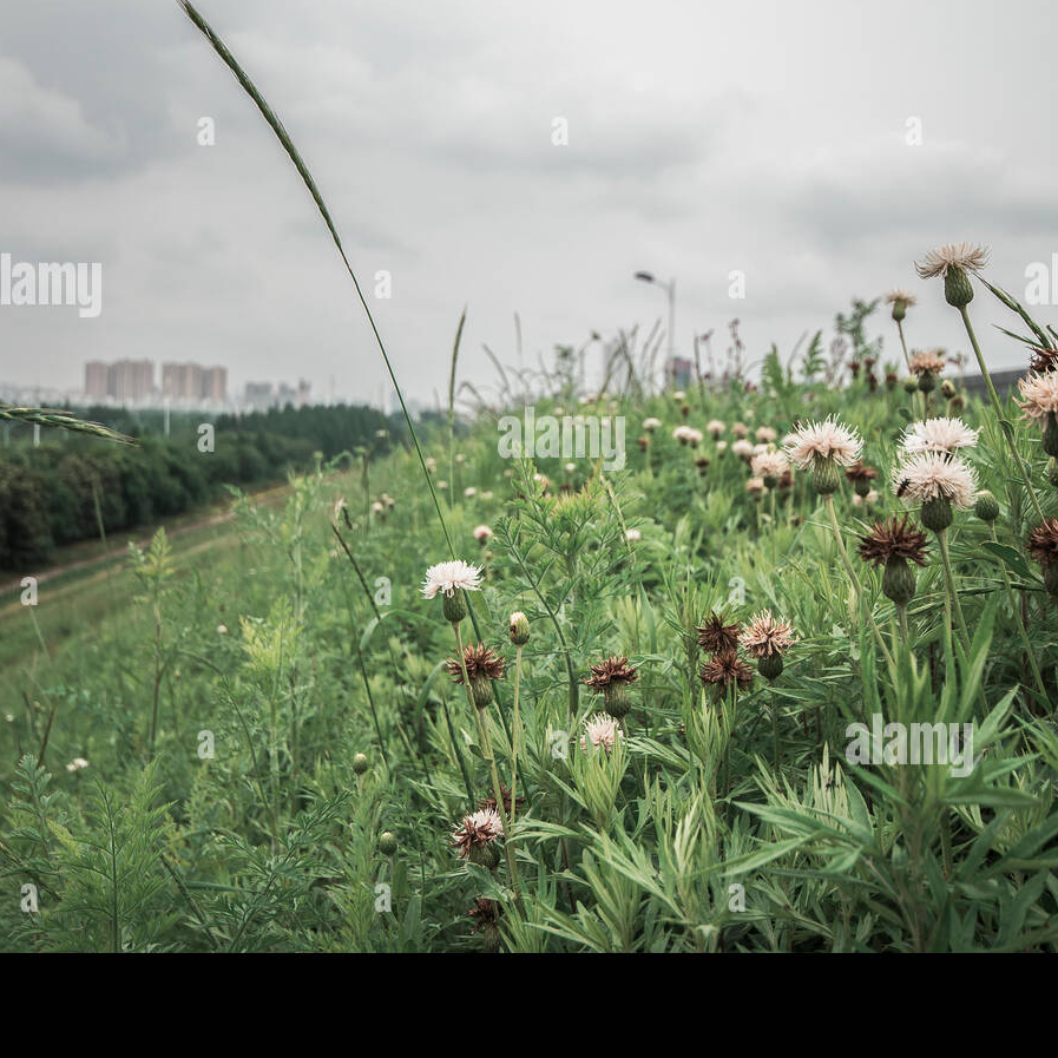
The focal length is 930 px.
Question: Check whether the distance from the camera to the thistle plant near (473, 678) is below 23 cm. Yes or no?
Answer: No.

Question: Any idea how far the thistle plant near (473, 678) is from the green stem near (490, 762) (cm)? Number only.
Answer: 4.2

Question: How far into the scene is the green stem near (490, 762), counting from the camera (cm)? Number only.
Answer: 42.1

